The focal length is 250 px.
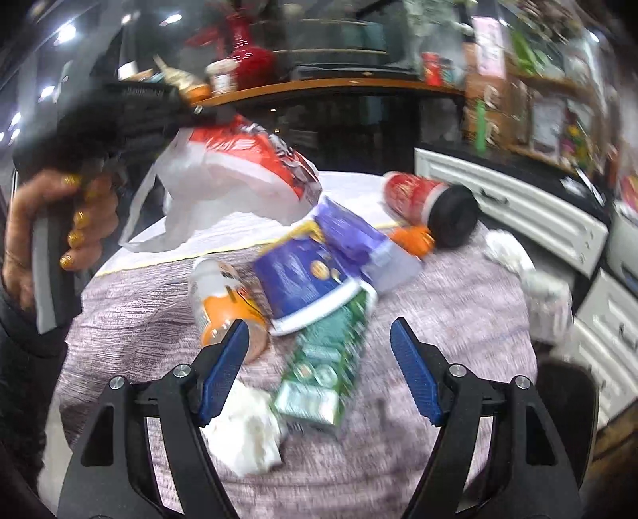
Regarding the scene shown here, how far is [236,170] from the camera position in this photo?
0.515 ft

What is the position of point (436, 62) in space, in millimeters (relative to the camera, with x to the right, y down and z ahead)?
(504, -846, 722)

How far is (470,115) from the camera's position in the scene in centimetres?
78.2

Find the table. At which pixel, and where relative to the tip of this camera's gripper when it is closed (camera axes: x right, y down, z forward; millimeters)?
[458,311], offset (137, 18, 84)

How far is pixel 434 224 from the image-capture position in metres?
0.275

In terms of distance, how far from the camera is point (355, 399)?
0.535 feet

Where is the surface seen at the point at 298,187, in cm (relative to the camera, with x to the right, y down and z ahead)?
(-1.6, -5.2, 17.5)

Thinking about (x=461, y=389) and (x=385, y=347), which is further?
(x=385, y=347)

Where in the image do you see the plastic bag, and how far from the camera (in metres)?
(239,171), 0.157 metres

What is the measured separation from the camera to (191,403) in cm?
6.0

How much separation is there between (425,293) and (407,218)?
13.9 centimetres

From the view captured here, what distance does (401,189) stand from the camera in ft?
1.135

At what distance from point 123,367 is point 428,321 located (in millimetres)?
332

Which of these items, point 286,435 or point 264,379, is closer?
point 286,435

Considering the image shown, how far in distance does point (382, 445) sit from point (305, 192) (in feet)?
0.634

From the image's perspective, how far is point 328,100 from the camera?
185.8cm

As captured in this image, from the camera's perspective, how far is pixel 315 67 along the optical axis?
655 mm

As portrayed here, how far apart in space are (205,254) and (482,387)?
397mm

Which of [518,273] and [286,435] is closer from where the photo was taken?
[286,435]
